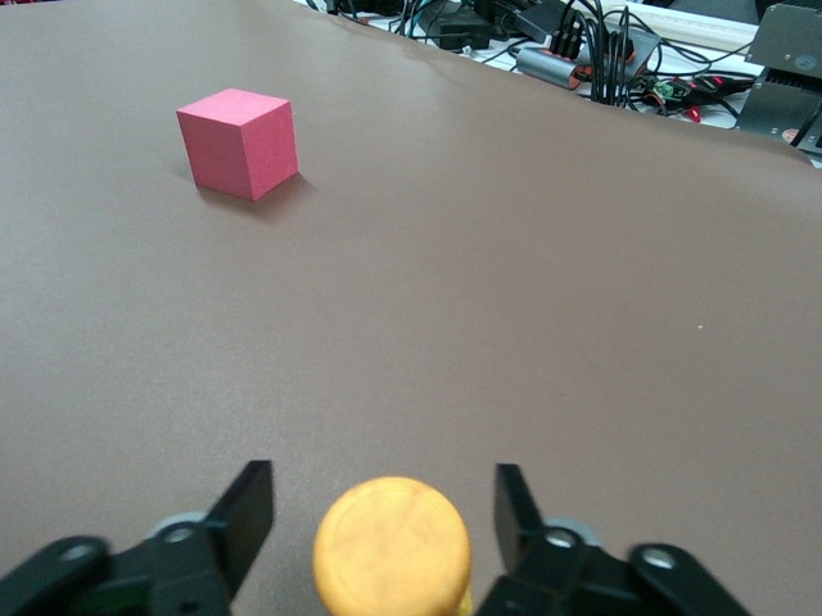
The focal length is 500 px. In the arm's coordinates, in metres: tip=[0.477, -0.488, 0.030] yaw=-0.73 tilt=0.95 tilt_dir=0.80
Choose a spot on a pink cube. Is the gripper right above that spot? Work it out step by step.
Pink cube: pixel (238, 134)
Spot straight below the gripper: (384, 551)
Error right in the picture ~ -0.111 m
Error up in the picture ~ 0.260 m
Picture right, in the arm's axes = (cos(yaw), sin(yaw)) = (cos(-0.73), sin(-0.73)) = (0.745, -0.667)
Picture up, in the arm's axes = (-sin(yaw), cos(yaw)) = (0.667, 0.745)
Move = error right * picture right + error up * picture up = -0.111 * (0.745, -0.667) + 0.260 * (0.667, 0.745) = (0.091, 0.268) m
Target = tip + move = (0.477, -0.488) + (0.091, 0.268) = (0.568, -0.220) m
Distance to move = sqrt(0.091**2 + 0.268**2) = 0.283 m
Lined up (within 0.02 m)? 0.283 >= 0.02, so no
